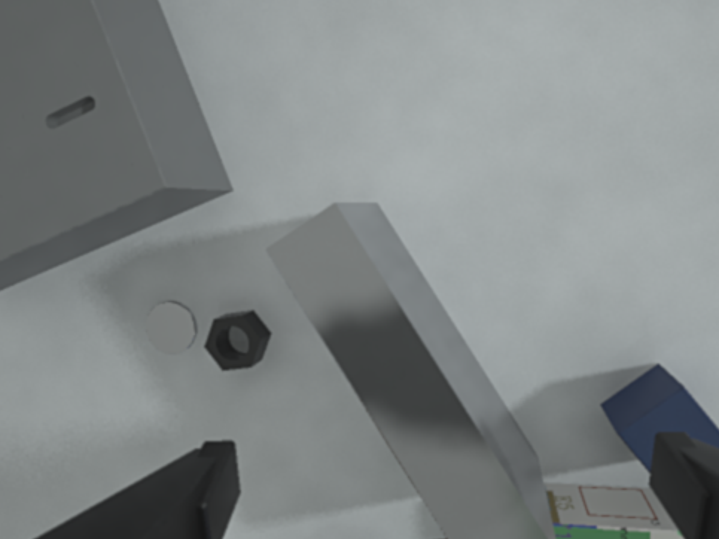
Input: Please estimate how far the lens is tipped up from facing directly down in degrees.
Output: 15°
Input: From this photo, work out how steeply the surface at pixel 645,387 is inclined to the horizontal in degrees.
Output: 90°
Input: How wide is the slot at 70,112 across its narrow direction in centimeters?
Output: 0.4 centimeters
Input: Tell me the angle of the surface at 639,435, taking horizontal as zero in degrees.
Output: 0°
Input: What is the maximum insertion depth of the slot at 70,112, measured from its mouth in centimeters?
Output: 0.5 centimeters
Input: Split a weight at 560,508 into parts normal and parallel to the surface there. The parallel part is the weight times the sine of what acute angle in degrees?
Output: 90°
